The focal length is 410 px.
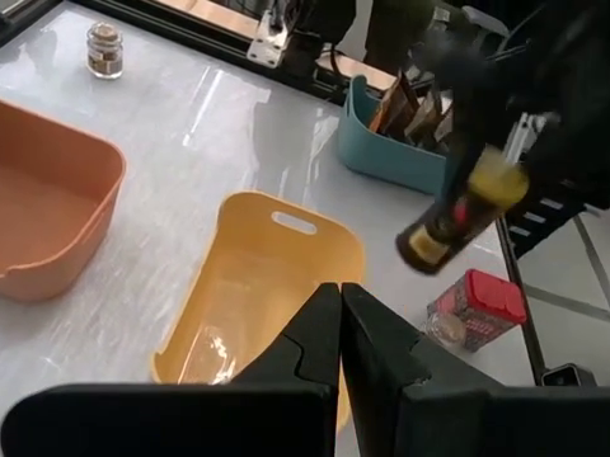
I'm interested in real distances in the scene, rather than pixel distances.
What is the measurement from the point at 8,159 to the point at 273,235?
10.41 inches

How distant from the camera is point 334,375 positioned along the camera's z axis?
0.200 feet

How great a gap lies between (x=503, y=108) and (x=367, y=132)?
0.28 m

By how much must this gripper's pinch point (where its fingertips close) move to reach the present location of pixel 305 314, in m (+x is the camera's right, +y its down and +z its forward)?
(-0.010, -0.003, -0.026)

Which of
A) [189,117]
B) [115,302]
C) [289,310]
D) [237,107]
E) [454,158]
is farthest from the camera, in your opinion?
[237,107]

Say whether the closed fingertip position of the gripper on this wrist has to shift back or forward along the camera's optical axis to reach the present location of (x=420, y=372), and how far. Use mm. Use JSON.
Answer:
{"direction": "back", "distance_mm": 49}

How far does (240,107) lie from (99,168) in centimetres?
26.6

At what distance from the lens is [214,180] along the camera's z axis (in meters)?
0.49

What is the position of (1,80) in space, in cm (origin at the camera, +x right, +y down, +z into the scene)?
(-35.5, -17.3, 47.9)

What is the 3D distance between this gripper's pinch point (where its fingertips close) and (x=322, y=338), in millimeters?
38

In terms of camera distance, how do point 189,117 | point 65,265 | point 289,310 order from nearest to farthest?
point 65,265 → point 289,310 → point 189,117

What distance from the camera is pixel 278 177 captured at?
53.7 centimetres

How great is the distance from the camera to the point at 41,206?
0.39 m

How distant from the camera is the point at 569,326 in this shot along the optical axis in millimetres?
1871

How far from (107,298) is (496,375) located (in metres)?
0.42

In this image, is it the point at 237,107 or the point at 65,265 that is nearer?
the point at 65,265

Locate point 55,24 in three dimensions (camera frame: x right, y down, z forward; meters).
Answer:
(-0.349, -0.285, 0.572)

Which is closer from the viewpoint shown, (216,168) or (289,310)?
(289,310)

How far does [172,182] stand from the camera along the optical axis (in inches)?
18.57

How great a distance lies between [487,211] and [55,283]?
0.33 metres

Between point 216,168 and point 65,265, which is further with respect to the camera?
point 216,168

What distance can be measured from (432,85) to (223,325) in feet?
1.39

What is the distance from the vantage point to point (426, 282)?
511mm

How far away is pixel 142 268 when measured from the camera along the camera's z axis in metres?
0.39

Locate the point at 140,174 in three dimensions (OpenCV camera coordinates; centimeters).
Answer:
(-18.5, -6.1, 46.3)

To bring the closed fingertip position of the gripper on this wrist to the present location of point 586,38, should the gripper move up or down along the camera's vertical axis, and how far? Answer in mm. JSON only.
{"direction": "up", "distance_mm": 124}

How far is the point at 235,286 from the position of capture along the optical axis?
0.41 meters
